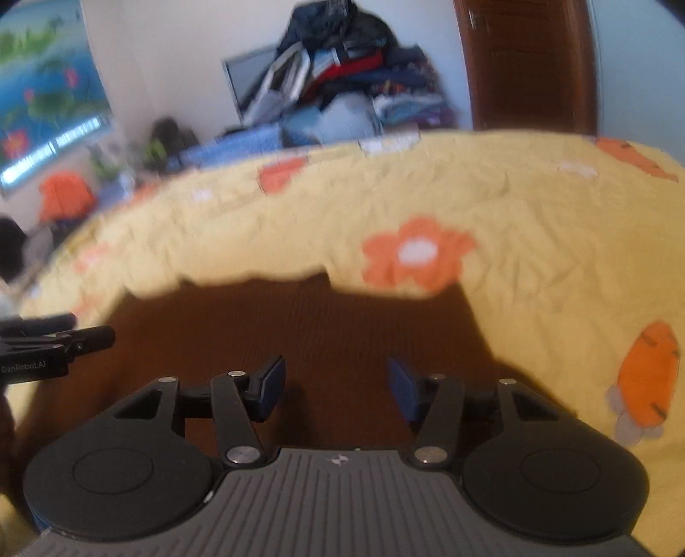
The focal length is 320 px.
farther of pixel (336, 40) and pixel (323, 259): pixel (336, 40)
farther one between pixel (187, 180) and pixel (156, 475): pixel (187, 180)
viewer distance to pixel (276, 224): 13.9 inches
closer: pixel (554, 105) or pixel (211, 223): pixel (211, 223)
